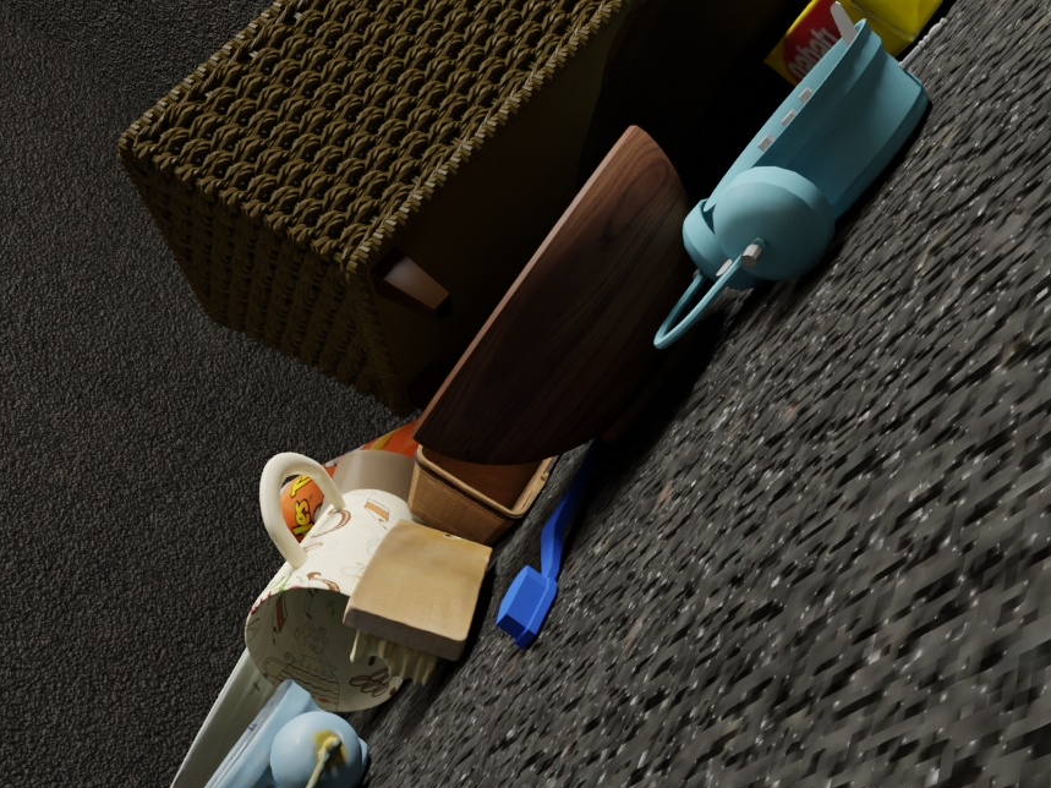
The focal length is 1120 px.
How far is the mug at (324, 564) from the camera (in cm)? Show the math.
Opposite edges: (353, 450), (353, 712)
Actual size across the line of sight ≈ 13.3 cm
Size in the image = 712 - 450 = 262 px
Depth = focal length * actual size / size in the image = 1120 * 13.3 / 262 = 56.9 cm
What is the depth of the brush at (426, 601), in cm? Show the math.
Opposite edges: (441, 531), (393, 675)
Actual size across the line of sight ≈ 6.6 cm
Size in the image = sqrt((441 - 393)^2 + (675 - 531)^2) = 152 px
Depth = focal length * actual size / size in the image = 1120 * 6.6 / 152 = 48.6 cm
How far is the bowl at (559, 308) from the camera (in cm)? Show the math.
Opposite edges: (659, 145), (443, 455)
Actual size across the line of sight ≈ 14.8 cm
Size in the image = sqrt((659 - 443)^2 + (455 - 145)^2) = 378 px
Depth = focal length * actual size / size in the image = 1120 * 14.8 / 378 = 43.9 cm
